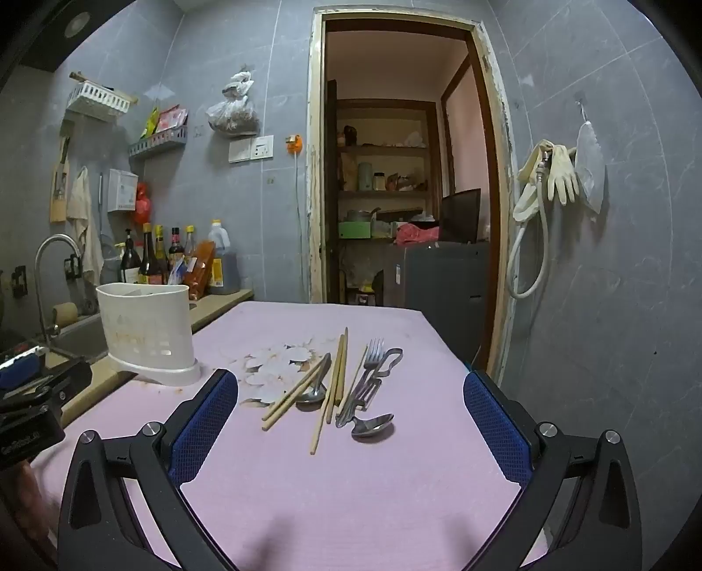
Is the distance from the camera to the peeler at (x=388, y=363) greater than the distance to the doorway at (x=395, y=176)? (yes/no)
no
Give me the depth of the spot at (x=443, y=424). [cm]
approx. 24.0 cm
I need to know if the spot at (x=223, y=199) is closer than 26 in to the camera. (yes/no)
no
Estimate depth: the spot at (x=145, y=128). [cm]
approx. 69.2 cm
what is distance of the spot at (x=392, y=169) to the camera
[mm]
approx. 2066 mm
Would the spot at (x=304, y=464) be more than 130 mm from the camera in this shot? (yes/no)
yes
